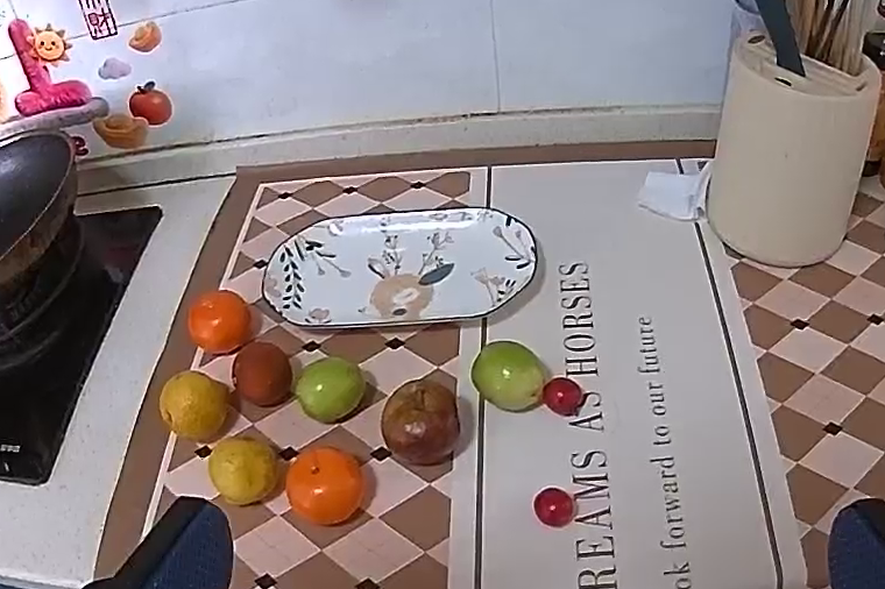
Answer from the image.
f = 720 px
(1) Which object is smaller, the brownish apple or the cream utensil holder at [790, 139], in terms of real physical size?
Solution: brownish apple
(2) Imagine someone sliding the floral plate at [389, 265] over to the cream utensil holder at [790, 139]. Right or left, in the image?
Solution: right
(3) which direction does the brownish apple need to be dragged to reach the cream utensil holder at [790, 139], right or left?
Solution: right
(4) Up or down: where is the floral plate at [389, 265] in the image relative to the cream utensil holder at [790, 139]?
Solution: down
